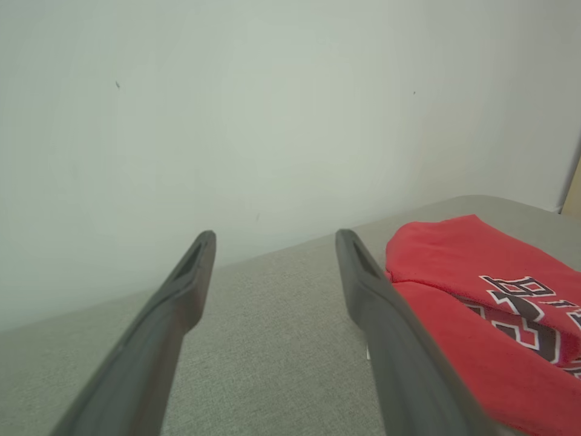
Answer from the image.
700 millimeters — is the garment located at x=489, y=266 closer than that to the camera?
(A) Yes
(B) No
A
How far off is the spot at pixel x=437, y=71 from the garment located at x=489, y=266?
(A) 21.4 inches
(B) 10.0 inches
A
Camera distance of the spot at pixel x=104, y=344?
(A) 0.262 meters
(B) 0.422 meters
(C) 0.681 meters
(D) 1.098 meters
A
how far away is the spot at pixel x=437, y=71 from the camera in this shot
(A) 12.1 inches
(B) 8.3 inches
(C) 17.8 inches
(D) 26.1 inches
D
